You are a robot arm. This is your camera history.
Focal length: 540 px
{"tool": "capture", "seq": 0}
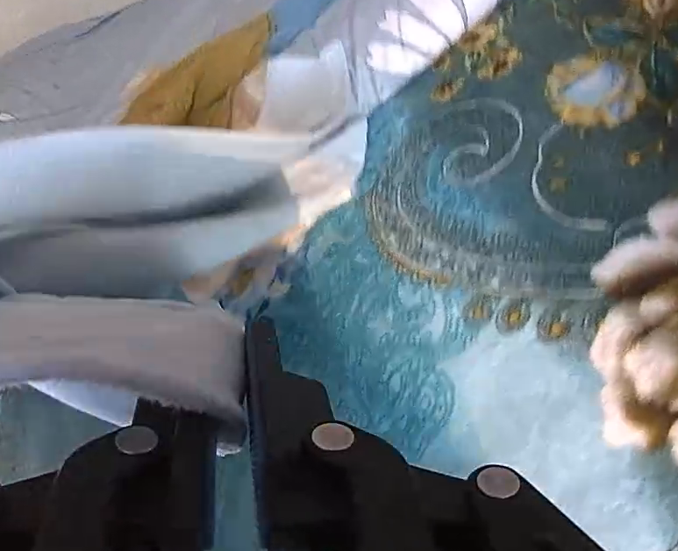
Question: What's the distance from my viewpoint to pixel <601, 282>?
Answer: about 286 mm

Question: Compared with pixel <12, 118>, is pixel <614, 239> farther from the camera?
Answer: no

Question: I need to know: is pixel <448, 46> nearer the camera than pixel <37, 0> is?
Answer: yes

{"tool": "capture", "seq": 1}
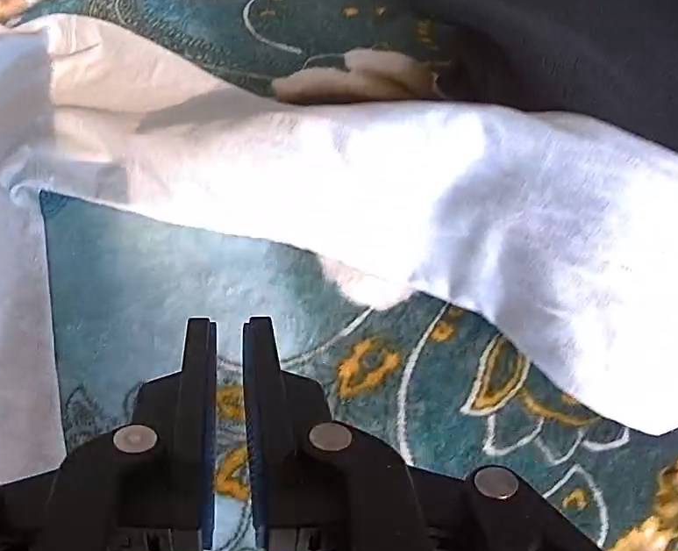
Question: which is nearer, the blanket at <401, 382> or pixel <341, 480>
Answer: pixel <341, 480>

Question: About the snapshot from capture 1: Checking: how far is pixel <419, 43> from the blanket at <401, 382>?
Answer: about 205 mm

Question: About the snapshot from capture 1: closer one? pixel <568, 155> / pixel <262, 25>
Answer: pixel <568, 155>

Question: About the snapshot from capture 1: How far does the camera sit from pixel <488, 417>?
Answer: about 208 mm

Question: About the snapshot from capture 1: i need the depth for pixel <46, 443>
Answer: about 202 mm

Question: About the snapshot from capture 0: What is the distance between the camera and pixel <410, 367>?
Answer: about 338 mm

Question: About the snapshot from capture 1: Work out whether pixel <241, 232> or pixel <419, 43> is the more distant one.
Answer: pixel <419, 43>

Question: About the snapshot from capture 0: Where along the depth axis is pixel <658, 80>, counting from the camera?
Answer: about 314 mm

